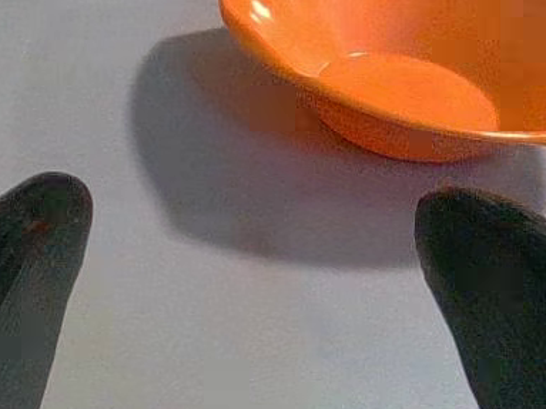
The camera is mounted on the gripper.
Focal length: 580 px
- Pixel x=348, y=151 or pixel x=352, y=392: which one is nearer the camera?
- Pixel x=352, y=392.
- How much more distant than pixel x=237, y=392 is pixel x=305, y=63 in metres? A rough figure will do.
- 0.13 metres.
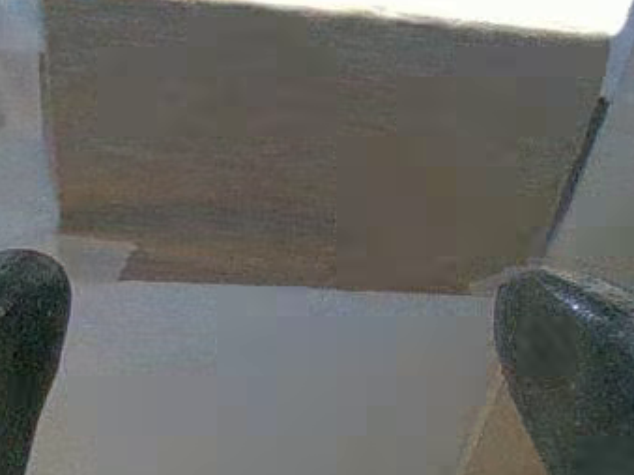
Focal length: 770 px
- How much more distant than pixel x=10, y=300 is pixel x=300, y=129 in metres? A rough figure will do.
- 0.37 metres.
